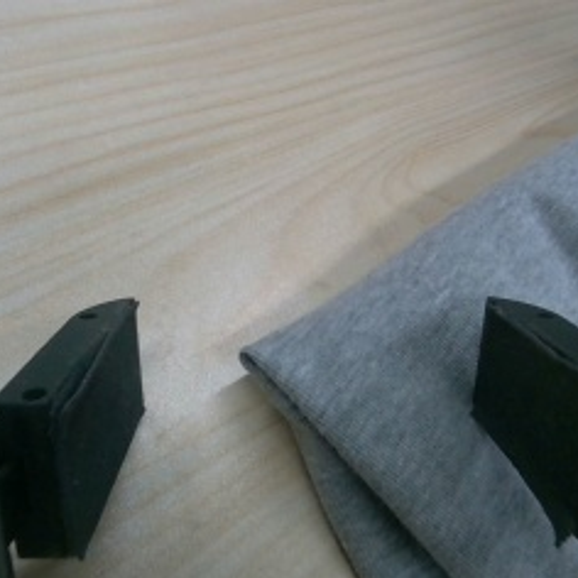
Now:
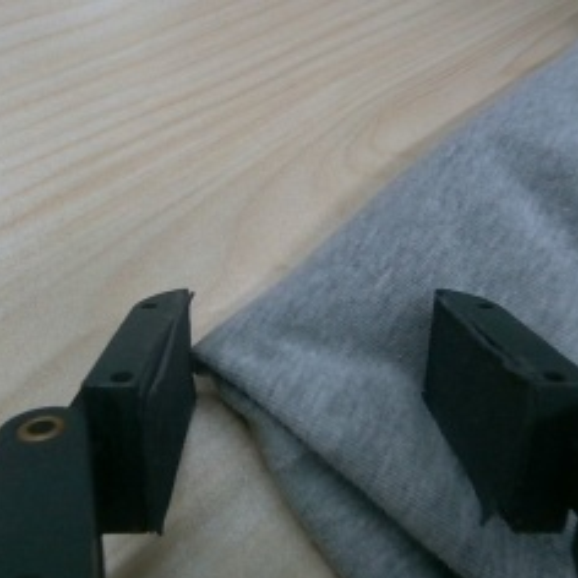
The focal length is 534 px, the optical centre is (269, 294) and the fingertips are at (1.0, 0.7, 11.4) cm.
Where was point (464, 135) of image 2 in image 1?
[513, 188]
